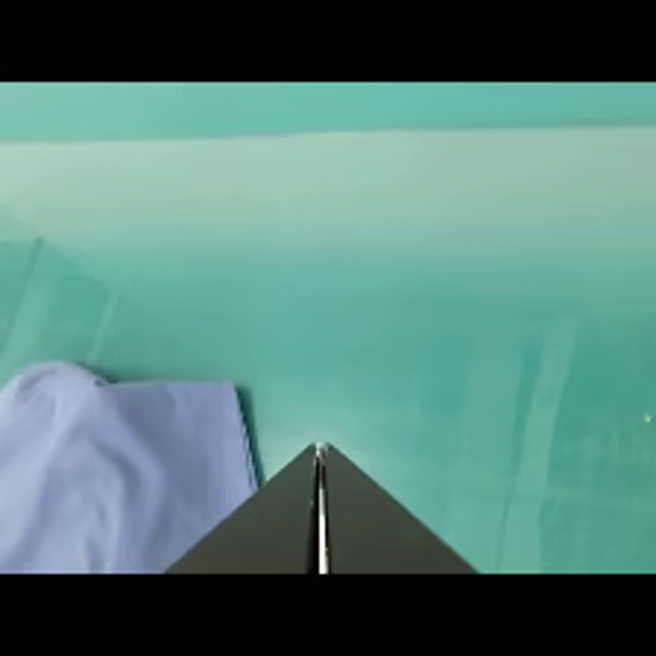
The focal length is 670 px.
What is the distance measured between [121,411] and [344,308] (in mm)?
210

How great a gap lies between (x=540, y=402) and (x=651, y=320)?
0.10 m

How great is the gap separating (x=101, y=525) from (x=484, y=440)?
12.49 inches

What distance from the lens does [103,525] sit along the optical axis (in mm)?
558

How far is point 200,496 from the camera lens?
0.55m

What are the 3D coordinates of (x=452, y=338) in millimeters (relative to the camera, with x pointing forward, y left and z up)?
(531, -133, 21)

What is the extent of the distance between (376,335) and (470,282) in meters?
0.09

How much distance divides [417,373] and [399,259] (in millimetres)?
102

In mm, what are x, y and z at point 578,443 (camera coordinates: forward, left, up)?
(479, -209, -56)

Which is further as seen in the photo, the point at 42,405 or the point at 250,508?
the point at 42,405

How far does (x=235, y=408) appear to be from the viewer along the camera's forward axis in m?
0.56

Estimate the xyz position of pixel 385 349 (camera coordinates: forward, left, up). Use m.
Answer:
(0.547, -0.082, 0.012)

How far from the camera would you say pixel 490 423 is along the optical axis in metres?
0.50

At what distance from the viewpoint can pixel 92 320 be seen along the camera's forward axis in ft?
2.13

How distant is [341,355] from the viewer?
1.831 feet

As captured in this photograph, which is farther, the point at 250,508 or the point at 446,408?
the point at 446,408

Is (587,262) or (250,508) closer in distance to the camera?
(250,508)

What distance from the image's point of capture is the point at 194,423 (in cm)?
56.8

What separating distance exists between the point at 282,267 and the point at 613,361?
278 millimetres

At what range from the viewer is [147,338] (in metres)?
0.62

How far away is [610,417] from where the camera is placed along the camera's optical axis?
476 mm
